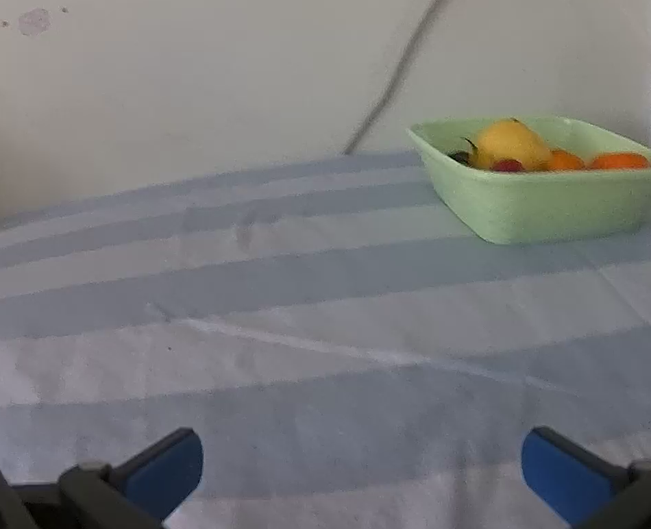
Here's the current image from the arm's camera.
<question>Say the depth of the surface at <258, 40>. Use m. Round it. Just the number.</question>
<answer>0.50</answer>
<question>Which is the closer of the two, the surface at <624, 201> or the surface at <245, 110>?</question>
<answer>surface at <624, 201></answer>
<question>Say whether the surface at <556, 54> is located less than 0.9 metres from the camera that shot this. (Y/N)</question>
<answer>Y</answer>
<question>How distant is the surface at <257, 403> from the surface at <556, 54> (m)? Round it. Just the number.</question>
<answer>0.54</answer>
